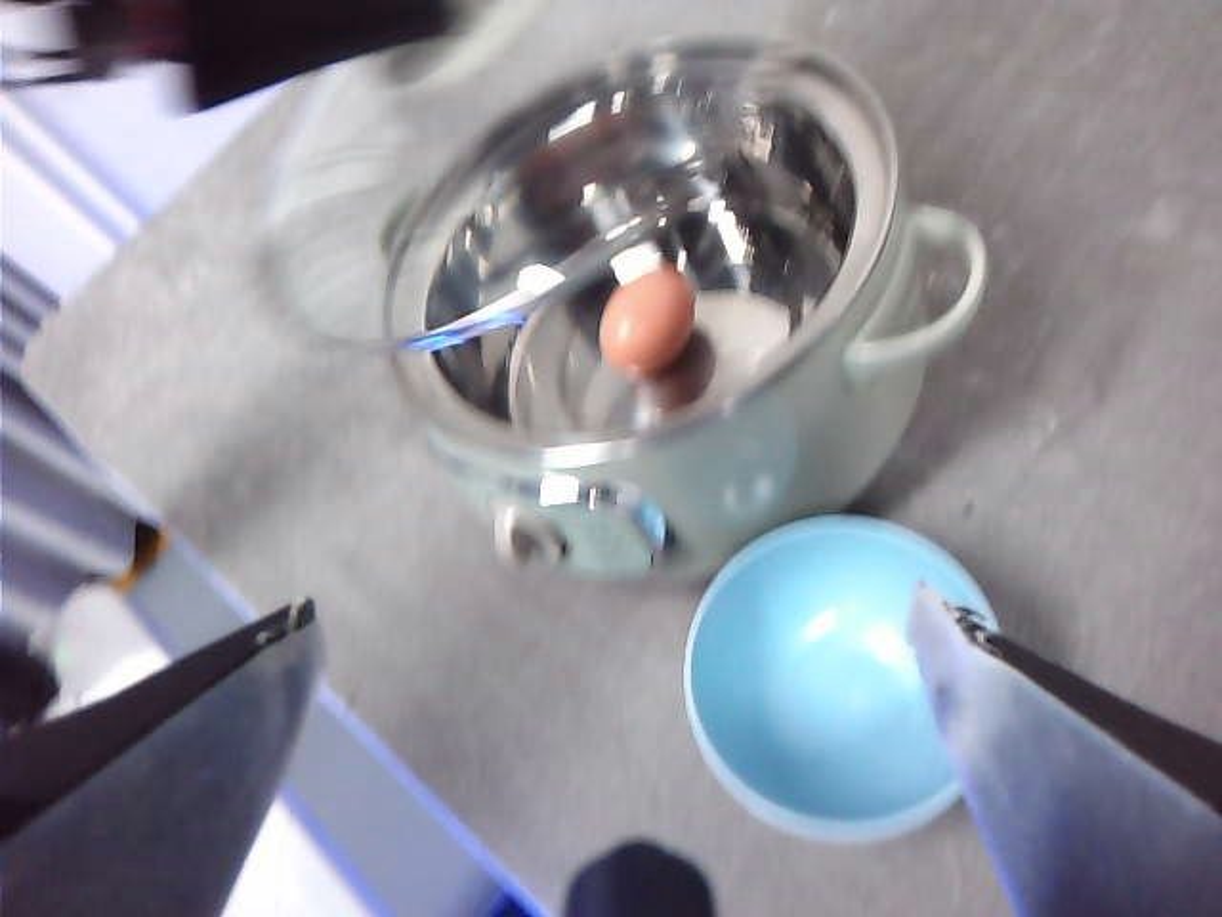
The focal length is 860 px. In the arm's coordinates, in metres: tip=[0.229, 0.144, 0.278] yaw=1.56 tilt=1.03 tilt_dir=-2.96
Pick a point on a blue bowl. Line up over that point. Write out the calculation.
Blue bowl: pixel (825, 673)
Where the gripper would land: (821, 911)
Error right in the image: about 0.015 m
Error up in the image: about 0.089 m
Image right, in the arm's axes = (cos(yaw), sin(yaw)) = (cos(1.56), sin(1.56)) = (0.011, 1.000)
Image up, in the arm's axes = (-sin(yaw), cos(yaw)) = (-1.000, 0.011)
Move = error right * image right + error up * image up = 0.015 * (0.011, 1.000) + 0.089 * (-1.000, 0.011) = (-0.089, 0.016) m
Target = tip + move = (0.229, 0.144) + (-0.089, 0.016) = (0.140, 0.160) m
Distance to move = sqrt((-0.089)^2 + 0.016^2) = 0.090 m
Already lined up (within 0.02 m)? 0.090 >= 0.02, so no
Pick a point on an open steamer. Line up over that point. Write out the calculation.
Open steamer: pixel (787, 425)
Where the gripper would land: (821, 911)
Error right in the image: about 0.019 m, ignoring height (the point only appears left of the landing spot because of the viewpoint)
Error up in the image: about 0.148 m
Image right, in the arm's axes = (cos(yaw), sin(yaw)) = (cos(1.56), sin(1.56)) = (0.011, 1.000)
Image up, in the arm's axes = (-sin(yaw), cos(yaw)) = (-1.000, 0.011)
Move = error right * image right + error up * image up = 0.019 * (0.011, 1.000) + 0.148 * (-1.000, 0.011) = (-0.148, 0.021) m
Target = tip + move = (0.229, 0.144) + (-0.148, 0.021) = (0.081, 0.165) m
Distance to move = sqrt((-0.148)^2 + 0.021^2) = 0.149 m
Already lined up (within 0.02 m)? 0.149 >= 0.02, so no
